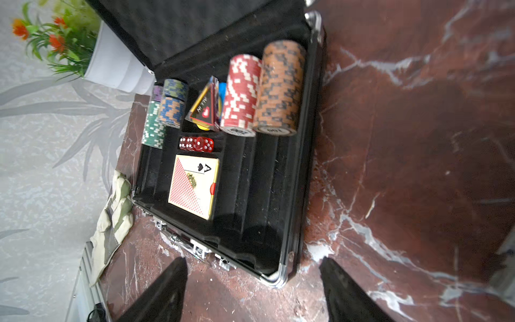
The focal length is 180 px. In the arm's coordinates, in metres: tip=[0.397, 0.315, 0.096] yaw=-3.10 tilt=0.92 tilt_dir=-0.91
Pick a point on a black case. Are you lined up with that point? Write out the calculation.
Black case: at (251, 233)
Spot straight below the gripper: (293, 250)
Gap right in the picture ≈ -0.052 m
Gap up in the picture ≈ 0.006 m
Picture right, in the arm's axes = (cos(yaw), sin(yaw)) = (cos(-3.10), sin(-3.10)) = (-0.999, -0.042)
Picture up, in the arm's axes = (-sin(yaw), cos(yaw)) = (0.042, -0.999)
Move = gap right × picture right + gap up × picture up = -0.052 × (-0.999, -0.042) + 0.006 × (0.042, -0.999) = (0.052, -0.004) m
Target = tip + move = (0.397, 0.315) + (0.052, -0.004) = (0.449, 0.311) m
Distance to move = √(0.052² + (-0.004)²) = 0.052 m
Lined up (within 0.02 m)? 0.052 ≥ 0.02, so no
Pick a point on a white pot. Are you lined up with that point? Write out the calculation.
White pot: at (115, 68)
Spot straight below the gripper: (293, 250)
Gap right in the picture ≈ -0.298 m
Gap up in the picture ≈ 0.254 m
Picture right, in the arm's axes = (cos(yaw), sin(yaw)) = (cos(-3.10), sin(-3.10)) = (-0.999, -0.042)
Picture up, in the arm's axes = (-sin(yaw), cos(yaw)) = (0.042, -0.999)
Move = gap right × picture right + gap up × picture up = -0.298 × (-0.999, -0.042) + 0.254 × (0.042, -0.999) = (0.308, -0.241) m
Target = tip + move = (0.397, 0.315) + (0.308, -0.241) = (0.705, 0.074) m
Distance to move = √(0.308² + (-0.241)²) = 0.391 m
Lined up (within 0.02 m)? 0.391 ≥ 0.02, so no
